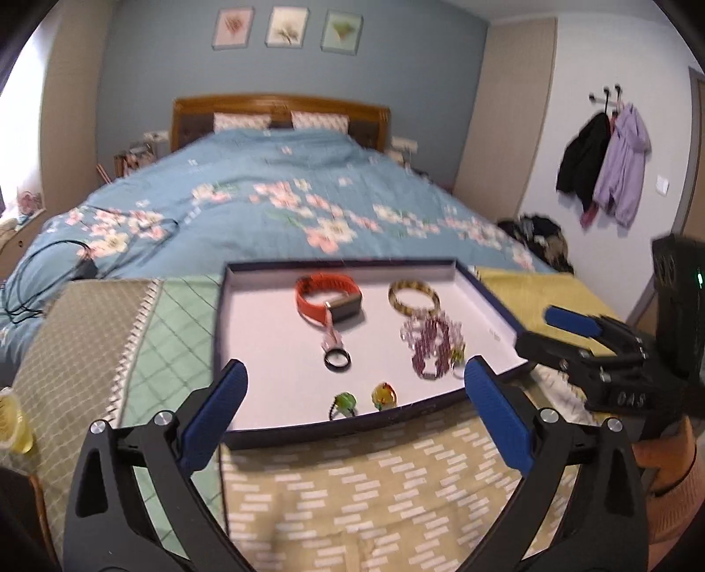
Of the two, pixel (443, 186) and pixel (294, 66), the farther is pixel (443, 186).
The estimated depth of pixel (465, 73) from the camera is one hundred eighty-seven centimetres.
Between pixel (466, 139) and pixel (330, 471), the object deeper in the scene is pixel (466, 139).
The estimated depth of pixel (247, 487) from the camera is twelve centimetres.
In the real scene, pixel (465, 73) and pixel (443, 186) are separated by one hundred twenty-six centimetres, point to point.
